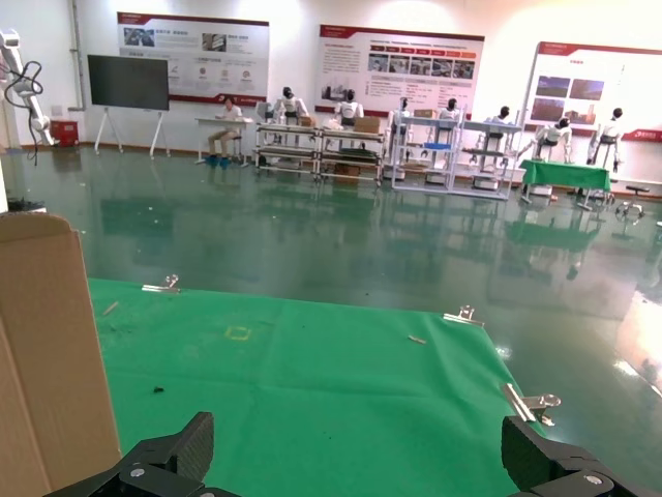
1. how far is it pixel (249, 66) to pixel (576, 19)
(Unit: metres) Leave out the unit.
3.27
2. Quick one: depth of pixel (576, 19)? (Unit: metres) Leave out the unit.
3.81
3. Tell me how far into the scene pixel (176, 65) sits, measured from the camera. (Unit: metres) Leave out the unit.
4.41
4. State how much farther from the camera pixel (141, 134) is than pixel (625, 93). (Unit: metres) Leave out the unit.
0.69
